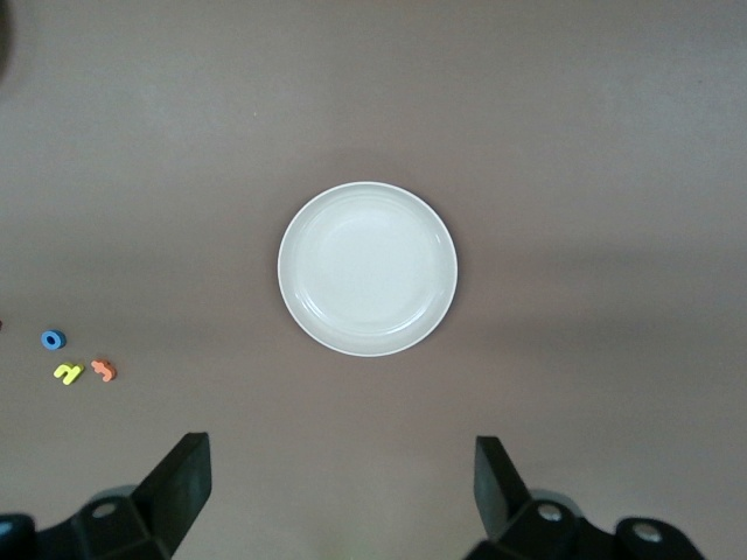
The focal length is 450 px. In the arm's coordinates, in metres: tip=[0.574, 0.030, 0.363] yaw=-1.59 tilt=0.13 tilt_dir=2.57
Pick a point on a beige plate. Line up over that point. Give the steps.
Beige plate: pixel (365, 268)
Going straight down, the gripper lands at: (385, 261)
Offset right in the picture ≈ -0.023 m
Offset up in the picture ≈ -0.008 m
Picture right, in the arm's axes = (cos(yaw), sin(yaw)) = (cos(-1.59), sin(-1.59)) = (-0.019, -1.000)
Picture up, in the arm's axes = (-sin(yaw), cos(yaw)) = (1.000, -0.019)
Move = offset right * picture right + offset up * picture up = -0.023 * (-0.019, -1.000) + (-0.008) * (1.000, -0.019) = (-0.008, 0.023) m
Target = tip + move = (0.574, 0.030) + (-0.008, 0.023) = (0.566, 0.053) m
Distance to move = sqrt((-0.008)^2 + 0.023^2) = 0.024 m
Lined up before the move (within 0.02 m)? 0.024 >= 0.02, so no
